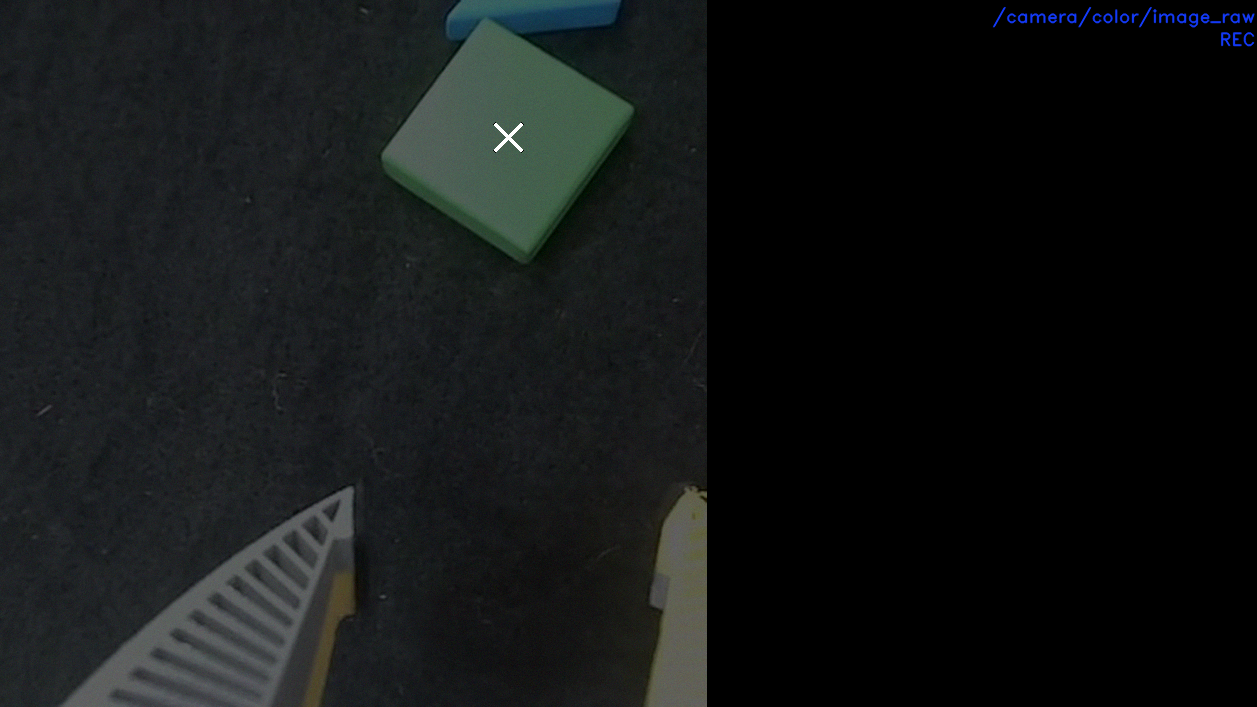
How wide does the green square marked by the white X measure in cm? approximately 3.6cm
